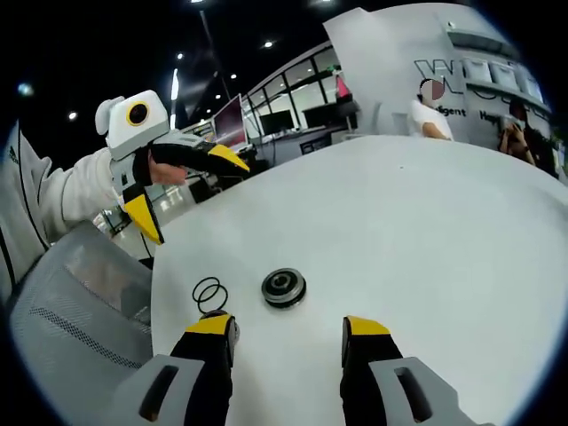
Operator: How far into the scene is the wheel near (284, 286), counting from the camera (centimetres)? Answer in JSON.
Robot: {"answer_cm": 16.6}
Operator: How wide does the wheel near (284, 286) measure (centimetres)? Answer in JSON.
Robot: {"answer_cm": 4.2}
